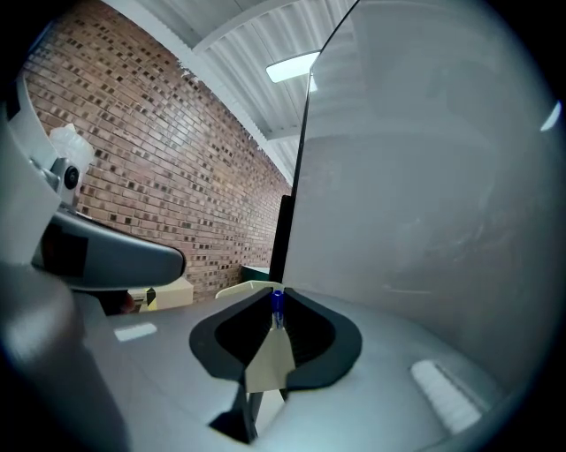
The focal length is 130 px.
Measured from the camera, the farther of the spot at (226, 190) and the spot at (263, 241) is the spot at (263, 241).
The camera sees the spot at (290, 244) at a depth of 0.22 meters.
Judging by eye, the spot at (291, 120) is 1.98 meters from the camera.
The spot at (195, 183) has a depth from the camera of 1.15 meters.
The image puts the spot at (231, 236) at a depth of 1.68 meters.
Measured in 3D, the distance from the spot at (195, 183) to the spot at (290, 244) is 1.34 meters.
